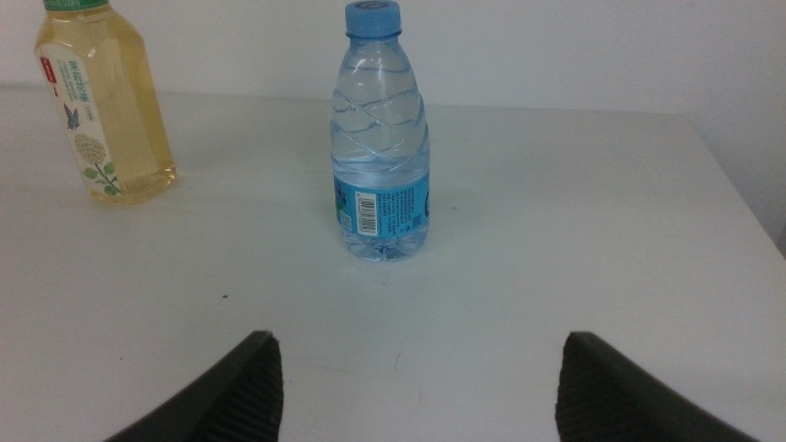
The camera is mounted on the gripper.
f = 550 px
the tall yellow bottle at [105, 112] alignment move from the gripper axis - Left 22 centimeters; up 0 centimeters
the tall yellow bottle at [105, 112] forward separation from fingertips along the approach axis - 32 centimeters
